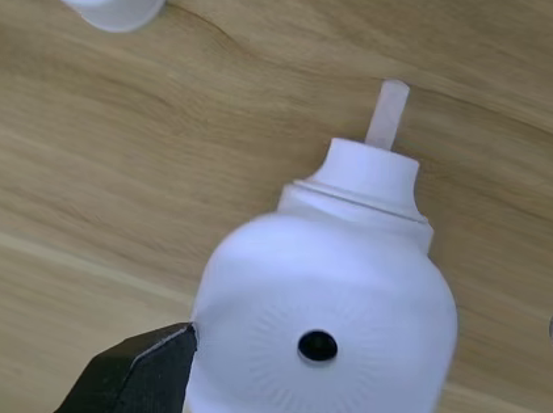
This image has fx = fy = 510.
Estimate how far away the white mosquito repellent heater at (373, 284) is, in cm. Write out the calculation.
Actual size ~ 4.8 cm
Opposite edges: (224, 240), (454, 309)
Size in the image = sqrt((454 - 224)**2 + (309 - 240)**2) = 240 px
Distance from the camera = focal length * actual size / size in the image = 510 * 4.8 / 240 = 10.2 cm
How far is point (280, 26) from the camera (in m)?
0.124
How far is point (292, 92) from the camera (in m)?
0.127
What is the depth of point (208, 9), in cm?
12.3
